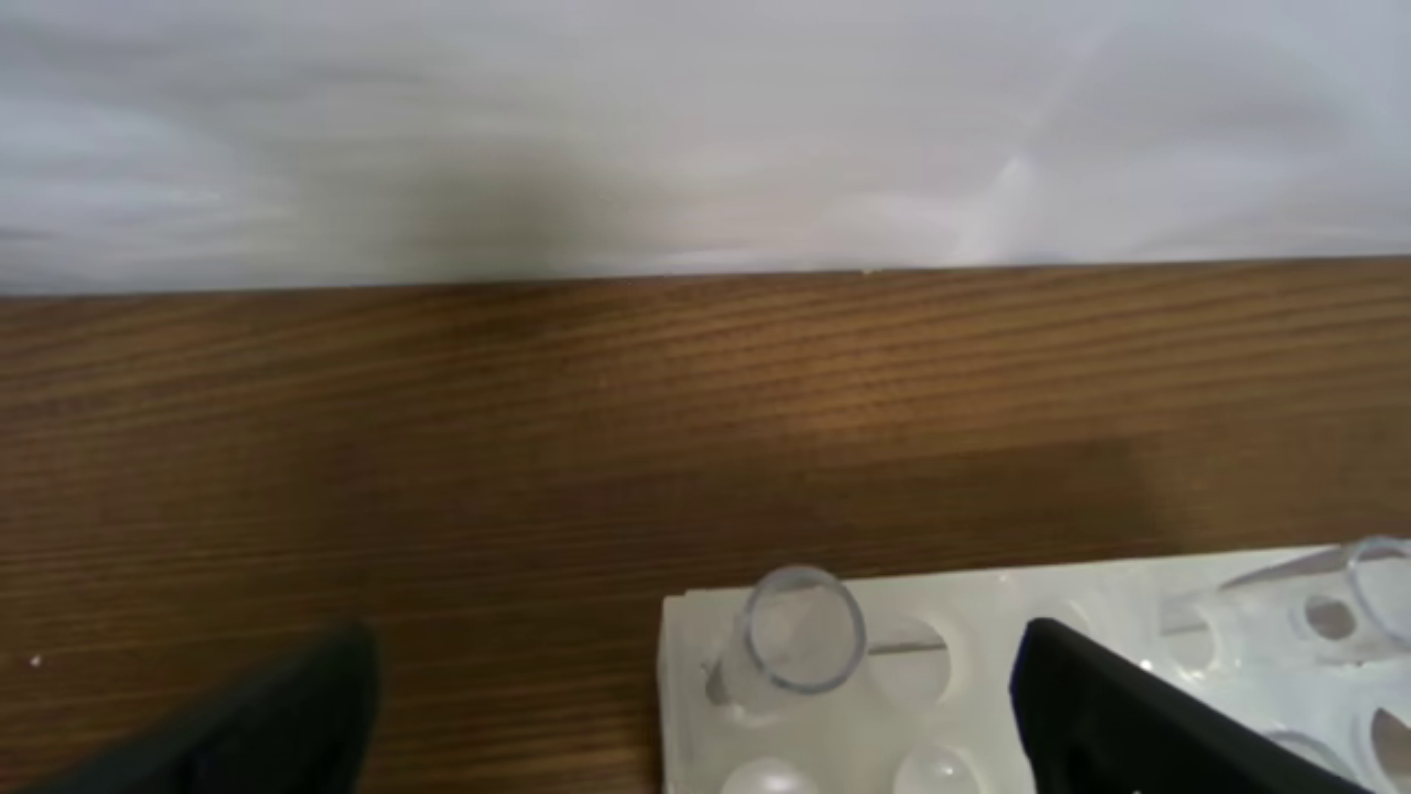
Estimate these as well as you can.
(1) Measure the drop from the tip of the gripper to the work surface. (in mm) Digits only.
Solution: 126
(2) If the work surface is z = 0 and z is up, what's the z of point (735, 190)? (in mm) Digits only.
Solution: 44
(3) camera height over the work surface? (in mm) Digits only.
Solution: 228
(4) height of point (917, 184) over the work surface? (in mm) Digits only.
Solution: 45
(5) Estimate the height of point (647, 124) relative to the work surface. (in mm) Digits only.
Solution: 74
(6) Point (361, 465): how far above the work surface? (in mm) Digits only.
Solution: 0
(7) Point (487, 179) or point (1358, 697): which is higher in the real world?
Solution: point (1358, 697)
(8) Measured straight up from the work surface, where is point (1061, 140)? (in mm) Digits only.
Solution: 65
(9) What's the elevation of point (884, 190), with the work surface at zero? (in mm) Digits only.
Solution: 43
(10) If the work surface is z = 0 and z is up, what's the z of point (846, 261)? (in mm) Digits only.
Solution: 0
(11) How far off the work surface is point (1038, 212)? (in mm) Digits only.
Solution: 30
